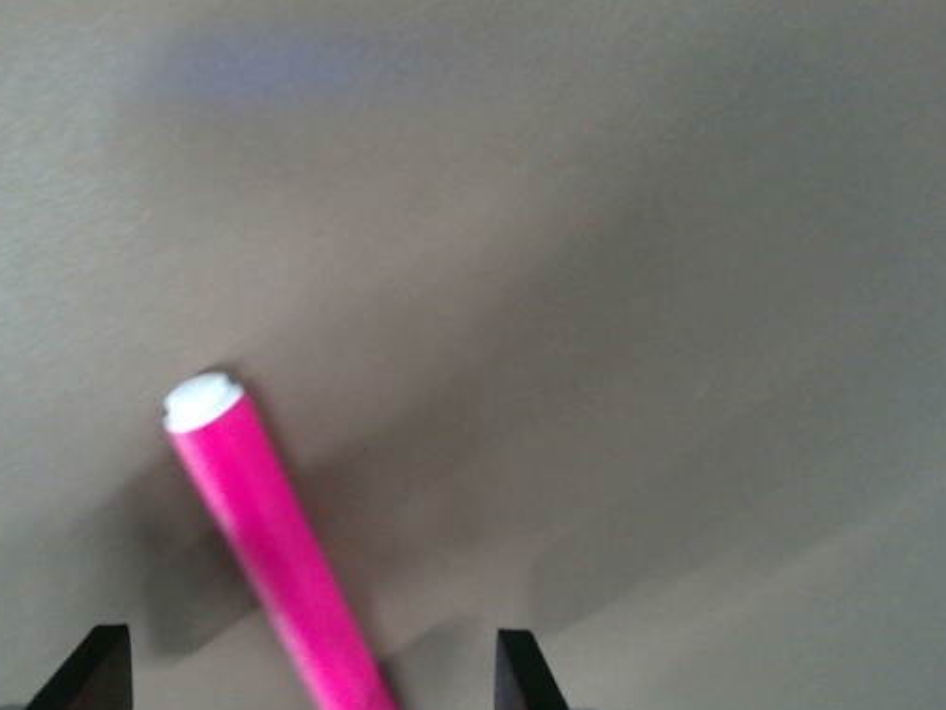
[request] The magenta-pink pen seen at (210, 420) closer than 9.7 cm to the fingertips? Reply YES or NO.
[reply] YES
